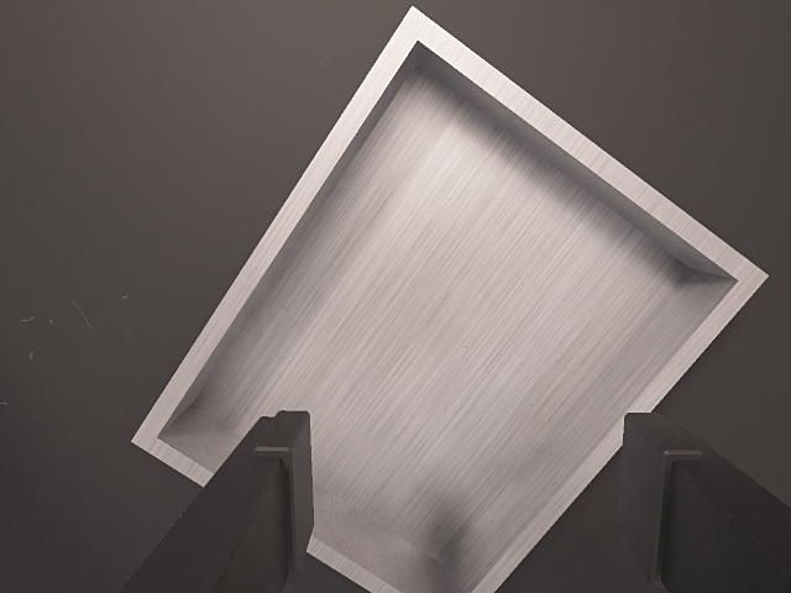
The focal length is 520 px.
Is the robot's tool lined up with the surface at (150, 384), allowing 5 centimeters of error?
no

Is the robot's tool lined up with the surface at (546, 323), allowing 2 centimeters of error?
no

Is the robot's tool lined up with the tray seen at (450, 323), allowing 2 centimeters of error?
yes

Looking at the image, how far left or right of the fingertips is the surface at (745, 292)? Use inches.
The off-center distance of the surface at (745, 292) from the gripper centerline is 4 inches to the right.

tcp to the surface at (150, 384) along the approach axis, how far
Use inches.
The approach-axis offset between the TCP and the surface at (150, 384) is 4 inches.

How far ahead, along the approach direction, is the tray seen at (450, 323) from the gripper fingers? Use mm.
Ignoring sideways offset, the tray seen at (450, 323) is ahead of the fingertips along the gripper's axis by 90 millimeters.

